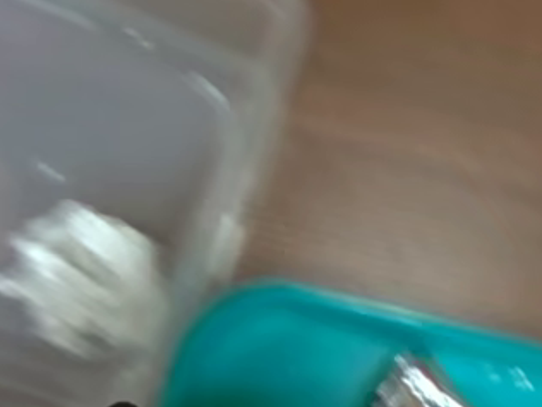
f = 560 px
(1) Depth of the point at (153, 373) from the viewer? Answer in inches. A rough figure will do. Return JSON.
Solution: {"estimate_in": 11}
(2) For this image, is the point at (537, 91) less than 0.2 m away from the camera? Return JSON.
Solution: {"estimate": false}
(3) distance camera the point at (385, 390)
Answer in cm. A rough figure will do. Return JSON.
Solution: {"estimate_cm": 27}
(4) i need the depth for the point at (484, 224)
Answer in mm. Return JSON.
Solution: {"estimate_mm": 292}
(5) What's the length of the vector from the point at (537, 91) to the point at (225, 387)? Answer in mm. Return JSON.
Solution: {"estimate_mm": 236}
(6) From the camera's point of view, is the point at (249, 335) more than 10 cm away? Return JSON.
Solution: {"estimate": true}
